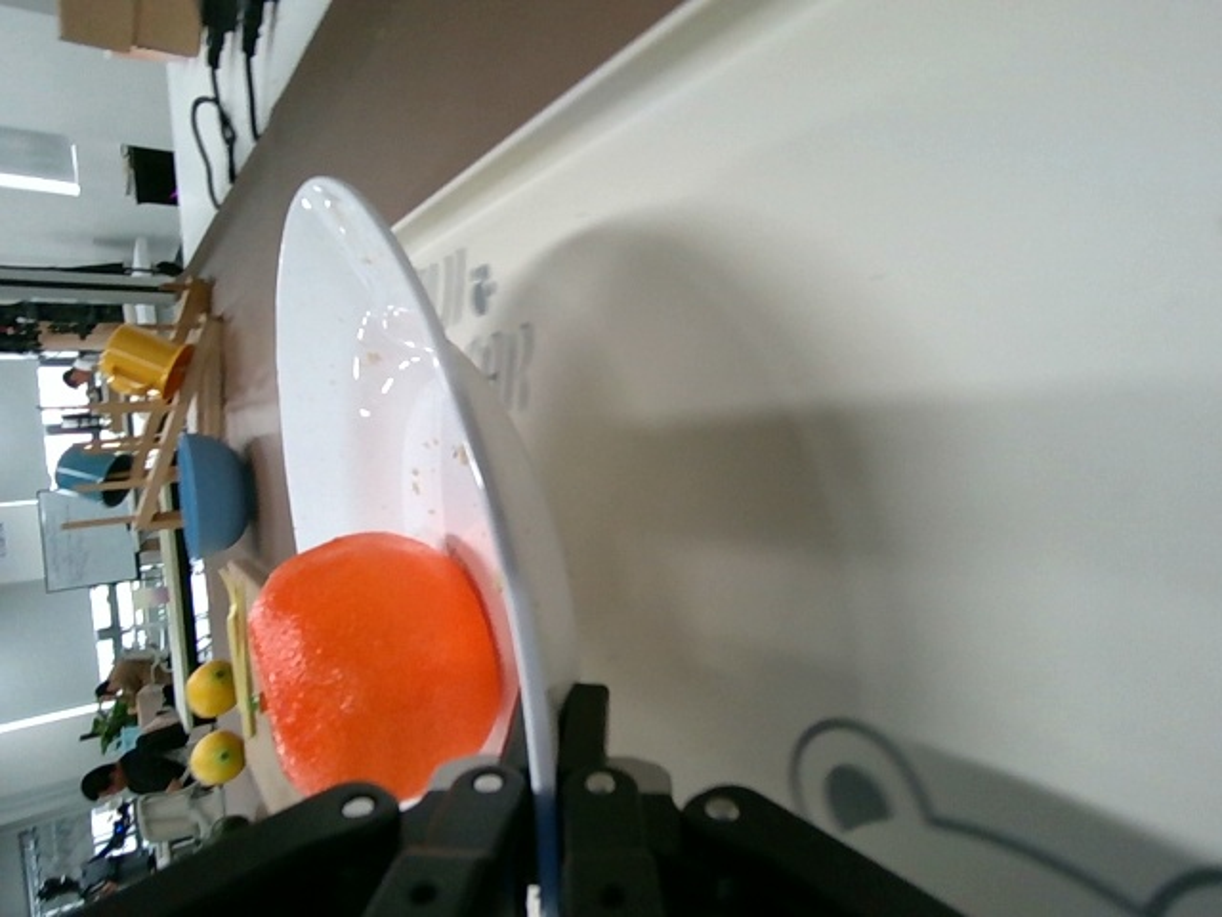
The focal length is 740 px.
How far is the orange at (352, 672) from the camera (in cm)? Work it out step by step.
Actual span: about 5.9 cm
Opposite edges: (261, 698), (491, 635)
Apparent span = sqrt((491 - 261)^2 + (698 - 635)^2) = 238 px
Depth = focal length * actual span / apparent span = 740 * 5.9 / 238 = 18.3 cm
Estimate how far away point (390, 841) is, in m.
0.108
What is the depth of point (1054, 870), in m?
0.115
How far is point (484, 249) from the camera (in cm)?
25.9
